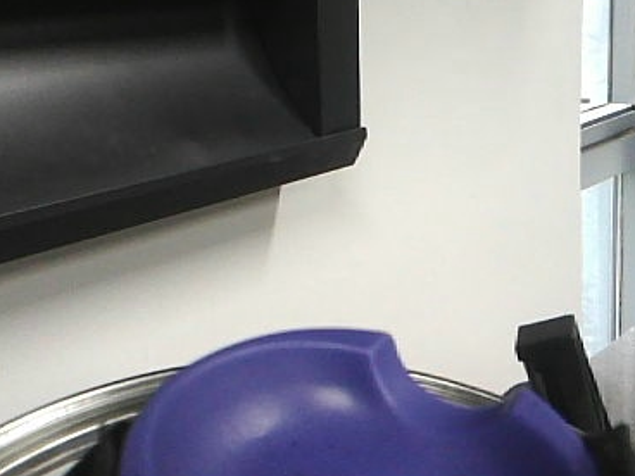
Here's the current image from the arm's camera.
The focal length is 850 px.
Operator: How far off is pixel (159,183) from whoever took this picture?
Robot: 41 cm
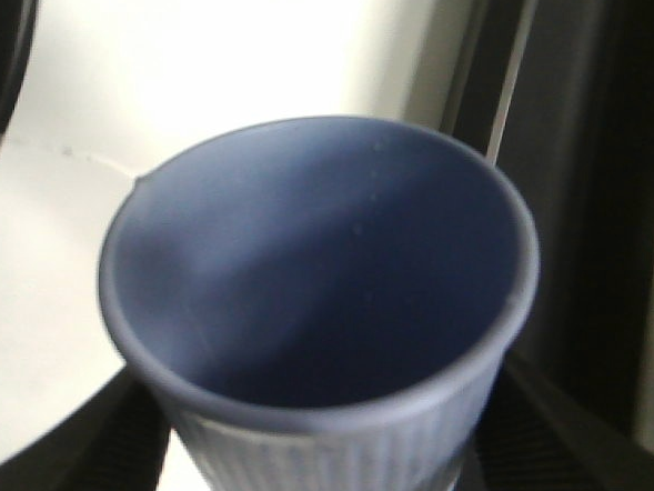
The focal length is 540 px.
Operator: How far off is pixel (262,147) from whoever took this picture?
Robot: 16 cm
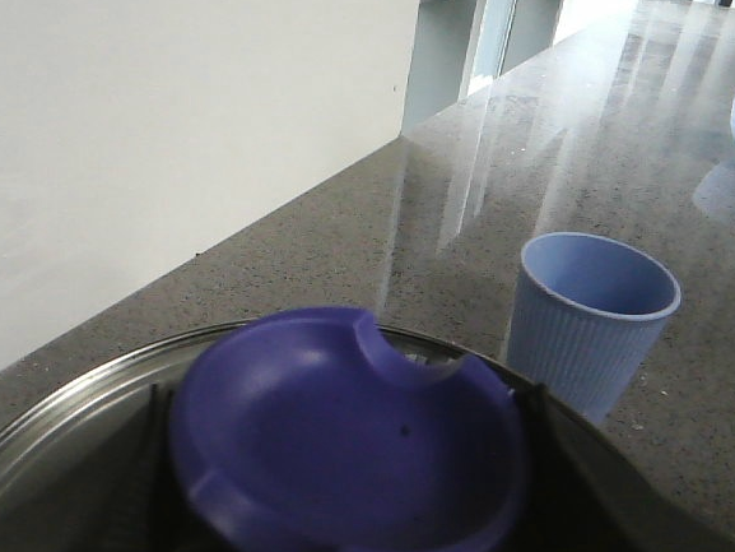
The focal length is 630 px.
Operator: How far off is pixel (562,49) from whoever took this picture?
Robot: 125 cm
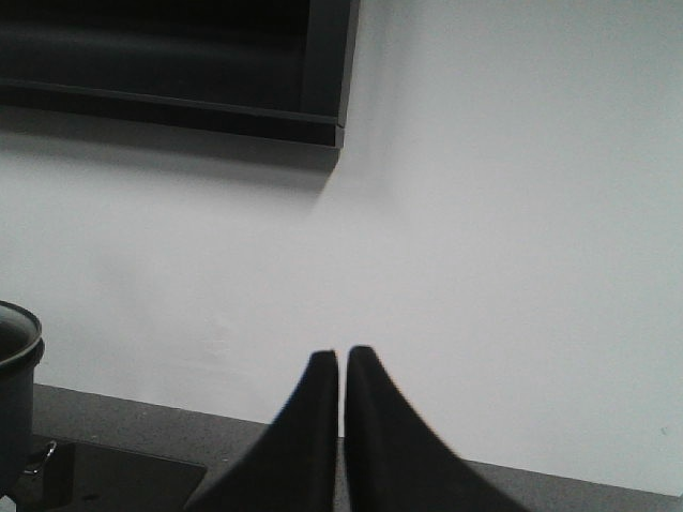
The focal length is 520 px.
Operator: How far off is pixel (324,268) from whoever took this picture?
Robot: 57 cm
